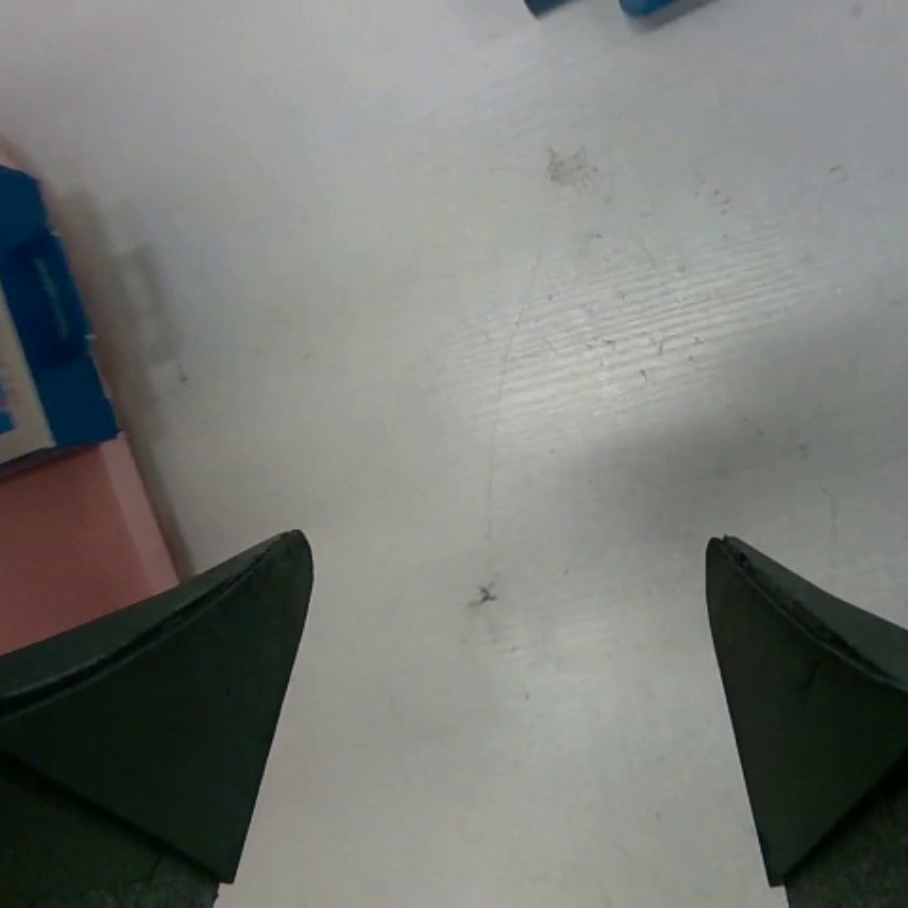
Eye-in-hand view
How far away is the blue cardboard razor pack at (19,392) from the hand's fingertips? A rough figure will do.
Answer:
9 inches.
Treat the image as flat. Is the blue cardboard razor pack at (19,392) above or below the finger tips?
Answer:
Above.
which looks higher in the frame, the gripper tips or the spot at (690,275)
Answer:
The spot at (690,275).
